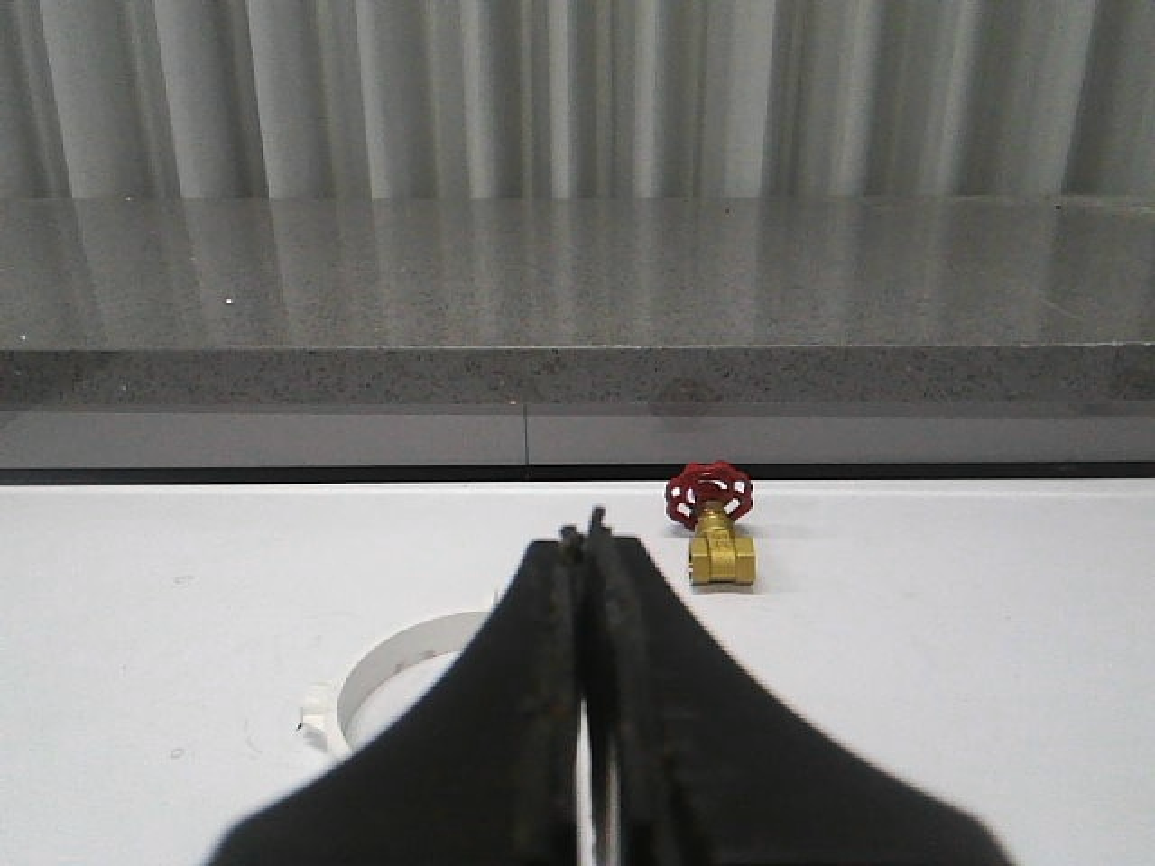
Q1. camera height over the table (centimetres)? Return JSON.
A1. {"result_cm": 27.4}

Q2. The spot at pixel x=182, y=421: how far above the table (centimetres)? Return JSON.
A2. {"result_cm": 4.4}

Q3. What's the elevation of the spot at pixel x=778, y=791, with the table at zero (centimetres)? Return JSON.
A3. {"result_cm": 22.4}

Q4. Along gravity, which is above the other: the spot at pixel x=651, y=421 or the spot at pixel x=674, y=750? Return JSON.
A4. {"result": "spot at pixel x=674, y=750"}

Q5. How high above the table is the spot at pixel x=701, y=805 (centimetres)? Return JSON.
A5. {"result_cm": 22.5}

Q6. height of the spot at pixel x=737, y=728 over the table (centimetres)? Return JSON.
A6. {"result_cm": 22.2}

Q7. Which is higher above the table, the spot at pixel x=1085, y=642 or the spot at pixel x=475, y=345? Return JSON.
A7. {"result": "spot at pixel x=475, y=345"}

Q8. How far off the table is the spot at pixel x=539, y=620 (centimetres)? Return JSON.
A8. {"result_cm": 21.5}

